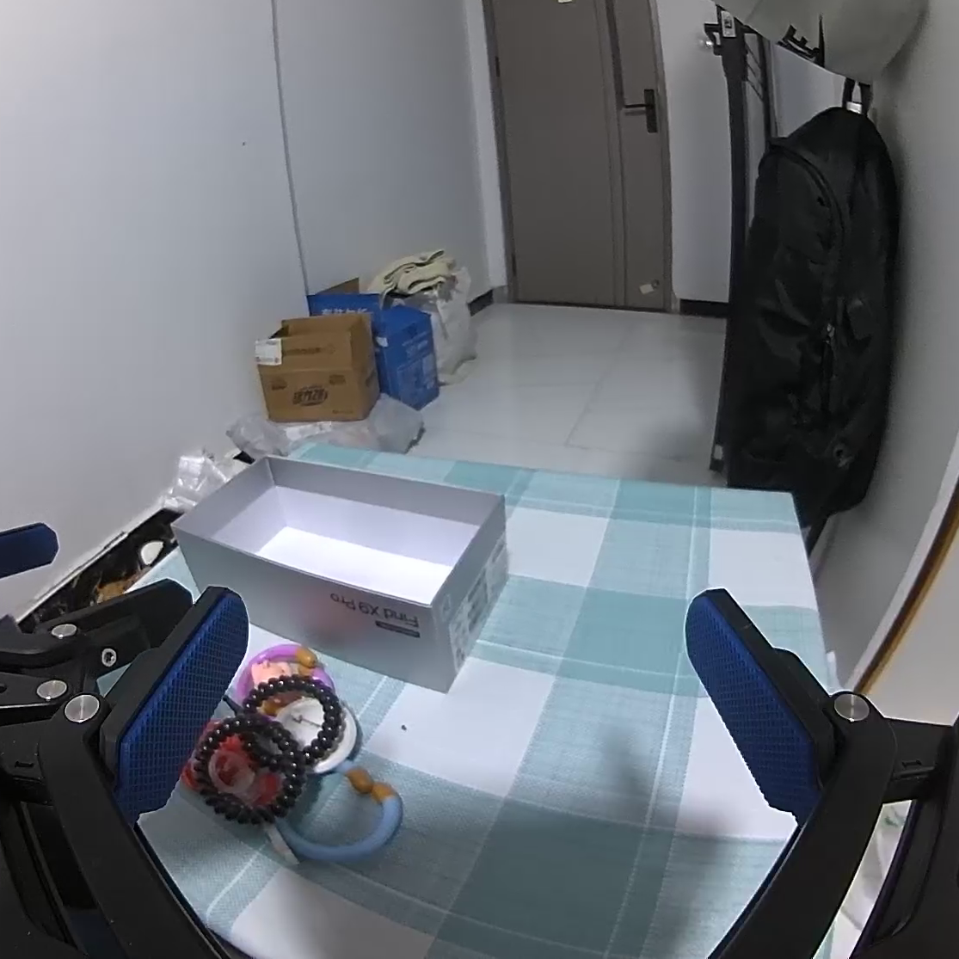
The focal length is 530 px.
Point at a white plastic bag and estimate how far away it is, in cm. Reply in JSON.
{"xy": [390, 428], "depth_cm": 129.8}
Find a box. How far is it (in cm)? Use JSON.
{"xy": [318, 371], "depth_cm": 120.8}
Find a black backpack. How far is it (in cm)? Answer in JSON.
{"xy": [806, 390], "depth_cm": 43.5}
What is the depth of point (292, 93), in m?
1.200
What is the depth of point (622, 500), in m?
0.386
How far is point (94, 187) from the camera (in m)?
0.768
